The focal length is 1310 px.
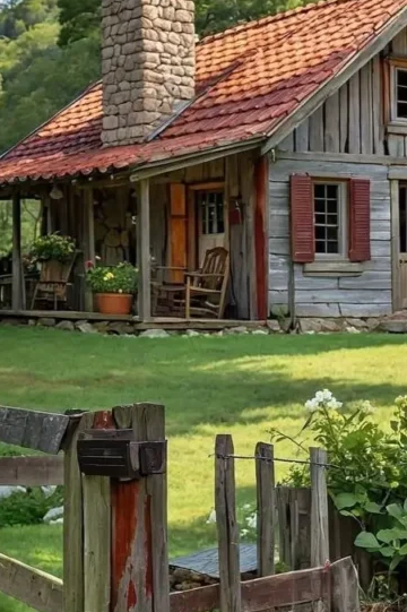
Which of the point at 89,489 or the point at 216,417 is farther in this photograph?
the point at 216,417

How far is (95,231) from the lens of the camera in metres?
23.7

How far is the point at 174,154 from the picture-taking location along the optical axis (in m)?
19.5

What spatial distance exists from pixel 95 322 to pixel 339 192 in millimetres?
4683

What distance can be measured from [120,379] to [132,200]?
8.18m

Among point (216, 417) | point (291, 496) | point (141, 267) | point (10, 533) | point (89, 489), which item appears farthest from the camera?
point (141, 267)

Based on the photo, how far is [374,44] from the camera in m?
21.6

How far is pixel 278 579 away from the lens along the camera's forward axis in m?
5.80

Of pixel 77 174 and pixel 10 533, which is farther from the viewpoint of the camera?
pixel 77 174

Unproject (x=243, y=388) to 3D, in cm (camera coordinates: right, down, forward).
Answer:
(44, 91, 1445)

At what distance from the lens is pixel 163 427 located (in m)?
4.53

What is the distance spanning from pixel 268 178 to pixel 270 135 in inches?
51.7

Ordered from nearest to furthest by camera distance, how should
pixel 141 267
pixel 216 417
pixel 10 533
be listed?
pixel 10 533, pixel 216 417, pixel 141 267

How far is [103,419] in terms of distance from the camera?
465 centimetres

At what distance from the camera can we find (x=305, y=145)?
21673mm

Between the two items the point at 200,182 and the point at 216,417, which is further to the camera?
the point at 200,182

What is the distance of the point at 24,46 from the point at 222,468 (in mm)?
69009

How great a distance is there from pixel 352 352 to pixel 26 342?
15.7ft

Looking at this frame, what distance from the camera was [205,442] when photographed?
38.6ft

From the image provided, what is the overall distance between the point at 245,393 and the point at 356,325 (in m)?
7.86

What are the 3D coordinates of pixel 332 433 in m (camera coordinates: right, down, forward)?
(0.67, 0.66, 6.70)

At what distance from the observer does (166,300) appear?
21.3 metres

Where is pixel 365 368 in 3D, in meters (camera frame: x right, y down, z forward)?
(1.97, 0.75, 15.88)
